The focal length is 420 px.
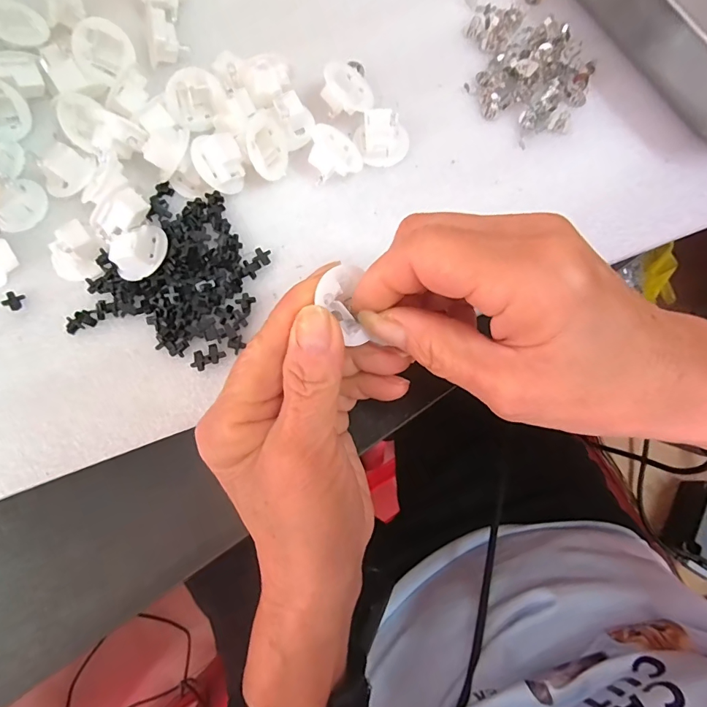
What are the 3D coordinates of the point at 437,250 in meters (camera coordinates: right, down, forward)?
(0.027, -0.033, 0.137)

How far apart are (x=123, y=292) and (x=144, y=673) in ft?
3.402

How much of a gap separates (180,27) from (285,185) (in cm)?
12.8

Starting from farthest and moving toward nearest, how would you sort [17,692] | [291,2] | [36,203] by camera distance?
[291,2] → [36,203] → [17,692]

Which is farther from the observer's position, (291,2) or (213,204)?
(291,2)

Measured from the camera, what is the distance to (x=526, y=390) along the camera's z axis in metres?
0.140

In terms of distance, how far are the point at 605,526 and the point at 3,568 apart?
411 millimetres

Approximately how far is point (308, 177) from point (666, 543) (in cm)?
51.4

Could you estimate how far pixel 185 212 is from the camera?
24.0 cm

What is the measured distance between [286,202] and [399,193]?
66mm

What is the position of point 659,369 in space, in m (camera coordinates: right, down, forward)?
(0.098, 0.005, 0.135)

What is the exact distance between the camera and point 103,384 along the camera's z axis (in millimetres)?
225

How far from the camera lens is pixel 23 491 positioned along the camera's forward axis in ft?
0.708

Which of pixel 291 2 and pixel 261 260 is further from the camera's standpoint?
pixel 291 2

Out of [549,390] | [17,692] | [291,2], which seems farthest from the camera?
[291,2]

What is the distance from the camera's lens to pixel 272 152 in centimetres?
24.3

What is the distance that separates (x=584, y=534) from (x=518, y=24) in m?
0.359

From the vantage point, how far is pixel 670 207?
246 mm

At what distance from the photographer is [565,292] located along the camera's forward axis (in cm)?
12.2

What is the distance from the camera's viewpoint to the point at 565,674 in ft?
0.746

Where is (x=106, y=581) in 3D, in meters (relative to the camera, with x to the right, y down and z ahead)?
(-0.126, 0.116, 0.216)

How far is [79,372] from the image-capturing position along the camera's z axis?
22.7cm
